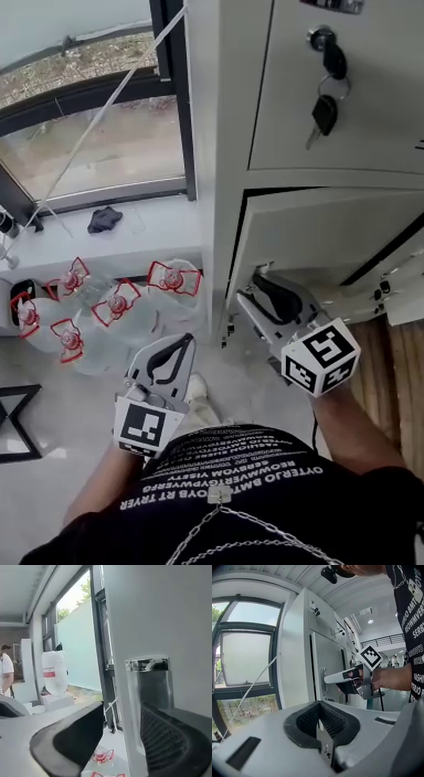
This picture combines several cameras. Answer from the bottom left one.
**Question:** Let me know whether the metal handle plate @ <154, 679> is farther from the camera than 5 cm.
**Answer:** Yes

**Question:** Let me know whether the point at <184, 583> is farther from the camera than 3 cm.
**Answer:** Yes

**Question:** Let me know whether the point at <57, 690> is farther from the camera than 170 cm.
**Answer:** No

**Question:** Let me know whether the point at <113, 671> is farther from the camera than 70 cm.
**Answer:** Yes

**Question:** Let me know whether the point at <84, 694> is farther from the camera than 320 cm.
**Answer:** No

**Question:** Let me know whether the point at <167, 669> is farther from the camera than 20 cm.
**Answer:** No

